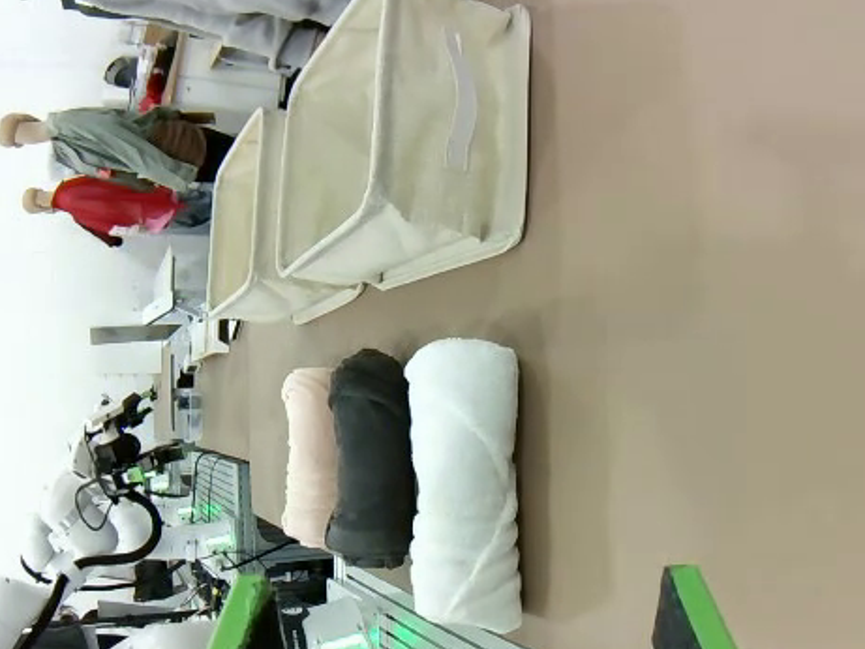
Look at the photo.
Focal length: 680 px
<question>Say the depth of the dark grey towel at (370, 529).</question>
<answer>0.627 meters.</answer>
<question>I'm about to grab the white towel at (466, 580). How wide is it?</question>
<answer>0.069 meters.</answer>
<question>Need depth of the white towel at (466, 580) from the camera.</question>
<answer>0.466 meters.</answer>
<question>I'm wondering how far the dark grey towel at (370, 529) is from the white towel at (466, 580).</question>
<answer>0.186 meters.</answer>
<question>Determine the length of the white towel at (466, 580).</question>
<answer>0.206 meters.</answer>
